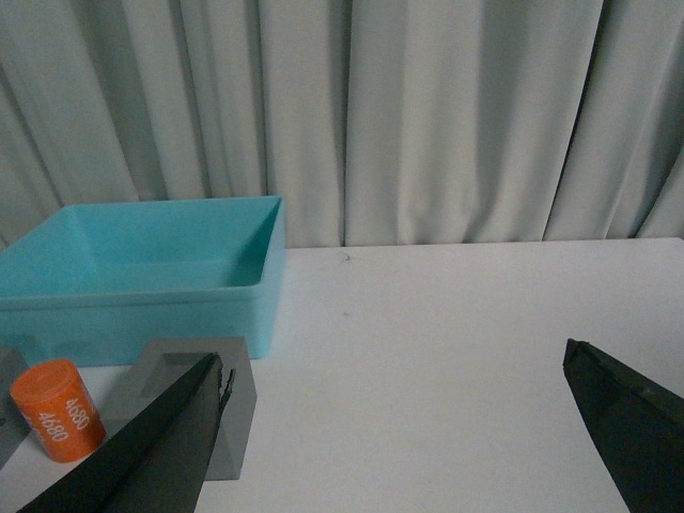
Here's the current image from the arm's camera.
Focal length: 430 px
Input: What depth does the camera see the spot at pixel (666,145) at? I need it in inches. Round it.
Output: I'd estimate 24 inches.
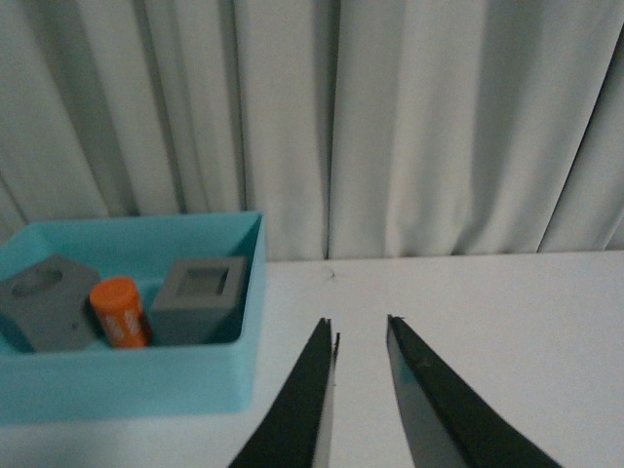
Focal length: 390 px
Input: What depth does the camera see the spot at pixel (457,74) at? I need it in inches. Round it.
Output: I'd estimate 18 inches.
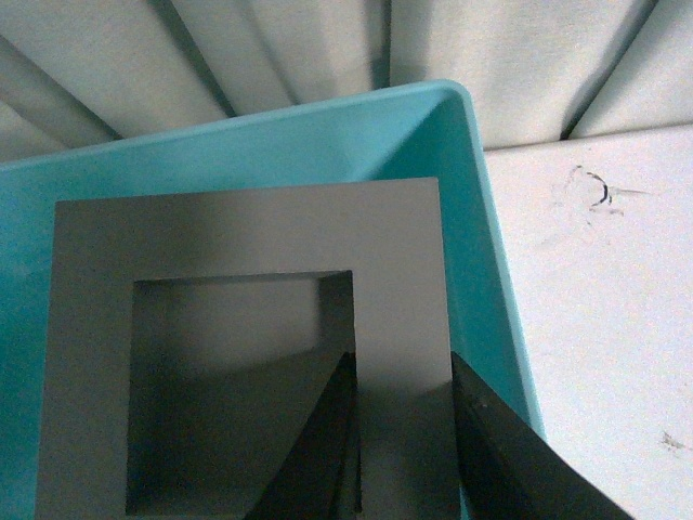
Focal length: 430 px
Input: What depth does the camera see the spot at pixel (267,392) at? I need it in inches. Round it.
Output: I'd estimate 4 inches.
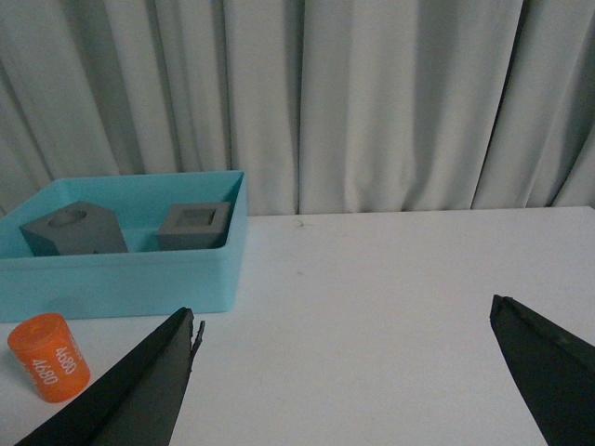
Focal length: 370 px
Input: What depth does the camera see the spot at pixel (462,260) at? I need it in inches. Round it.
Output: I'd estimate 22 inches.
